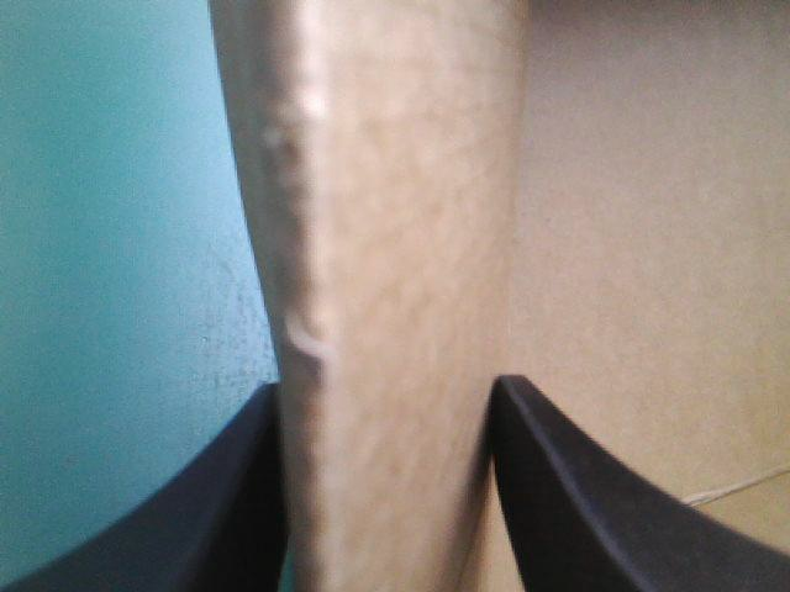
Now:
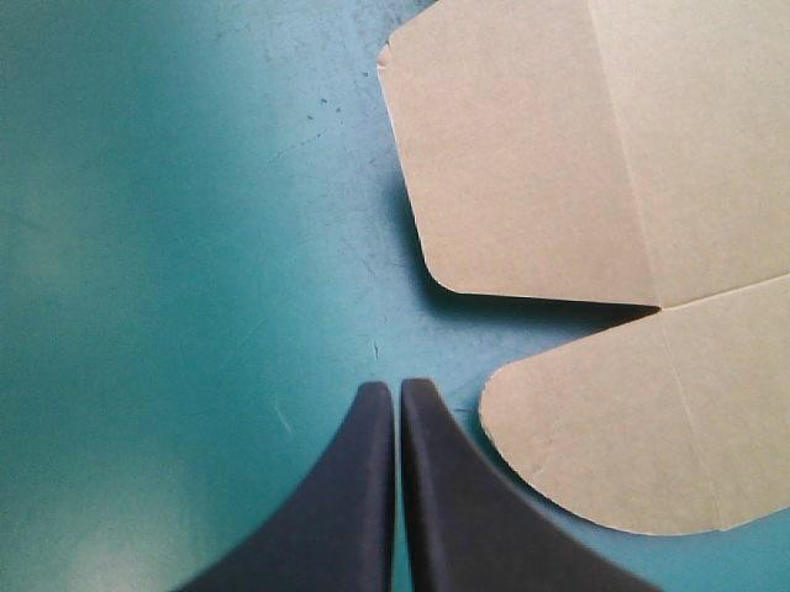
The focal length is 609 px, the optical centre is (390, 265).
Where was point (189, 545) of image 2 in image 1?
out of view
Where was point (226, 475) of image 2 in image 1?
out of view
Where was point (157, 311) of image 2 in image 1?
out of view
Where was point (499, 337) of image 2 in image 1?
out of view
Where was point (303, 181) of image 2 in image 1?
out of view
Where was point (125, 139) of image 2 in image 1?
out of view
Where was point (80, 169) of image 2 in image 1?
out of view
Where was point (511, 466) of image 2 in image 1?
out of view
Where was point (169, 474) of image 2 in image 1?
out of view
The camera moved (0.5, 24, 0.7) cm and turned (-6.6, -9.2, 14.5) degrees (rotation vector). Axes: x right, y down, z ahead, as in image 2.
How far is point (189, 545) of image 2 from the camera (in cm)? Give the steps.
Match in image 1: out of view, so can't triangulate
Depth: about 27.0 cm
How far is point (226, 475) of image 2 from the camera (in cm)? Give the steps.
Match in image 1: out of view, so can't triangulate
Depth: about 28.0 cm
